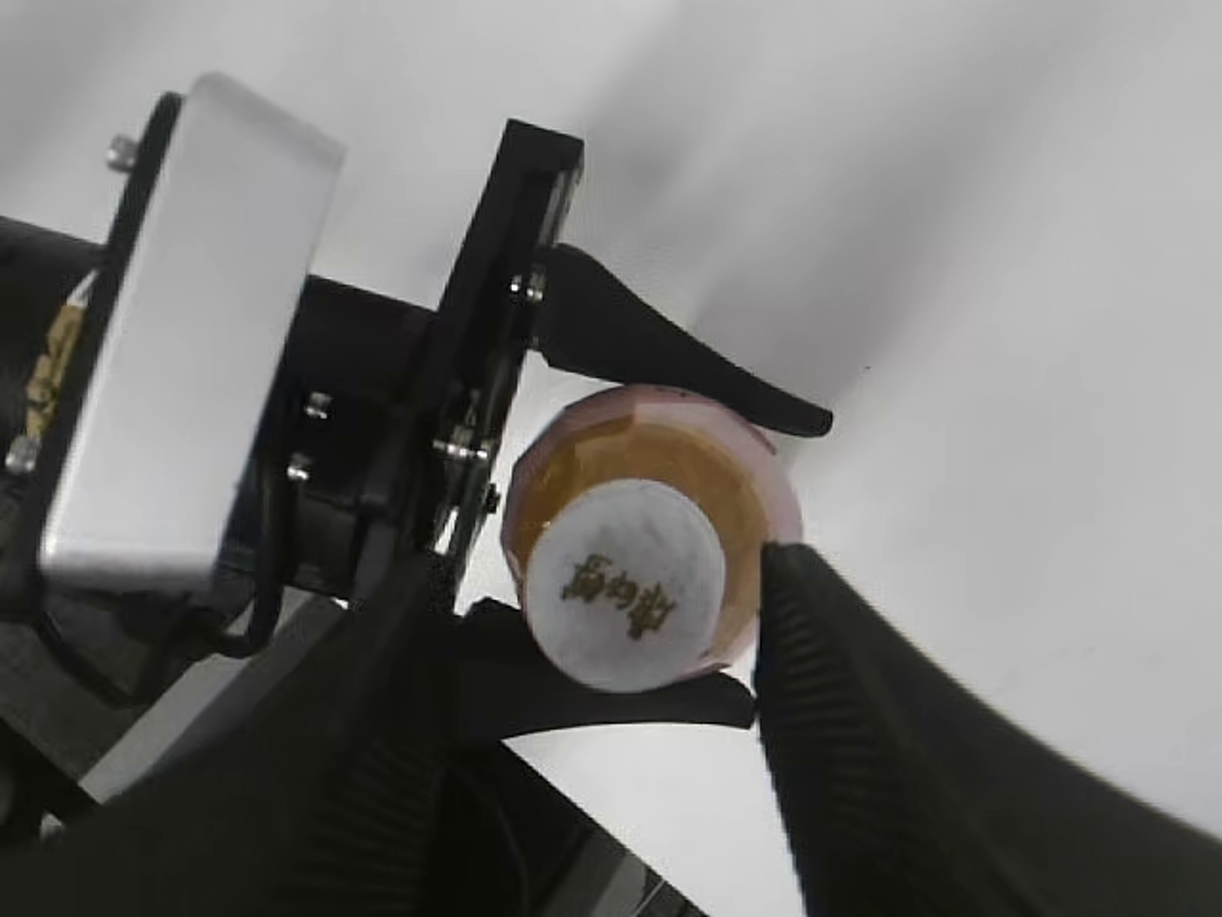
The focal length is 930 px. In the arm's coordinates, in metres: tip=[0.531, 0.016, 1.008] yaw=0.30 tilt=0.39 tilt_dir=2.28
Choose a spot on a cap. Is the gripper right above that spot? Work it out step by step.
Cap: pixel (629, 583)
Spot straight below the gripper: (621, 591)
Offset right in the picture: about 0.001 m
Offset up in the picture: about 0.001 m
Picture right, in the arm's axes = (cos(yaw), sin(yaw)) = (cos(0.30), sin(0.30)) = (0.955, 0.296)
Picture up, in the arm's axes = (-sin(yaw), cos(yaw)) = (-0.296, 0.955)
Move = offset right * picture right + offset up * picture up = 0.001 * (0.955, 0.296) + 0.001 * (-0.296, 0.955) = (0.001, 0.001) m
New position = tip + move = (0.531, 0.016) + (0.001, 0.001) = (0.532, 0.017) m
Distance to move = sqrt(0.001^2 + 0.001^2) = 0.001 m
Lined up (within 0.02 m)? 0.001 < 0.02, so yes
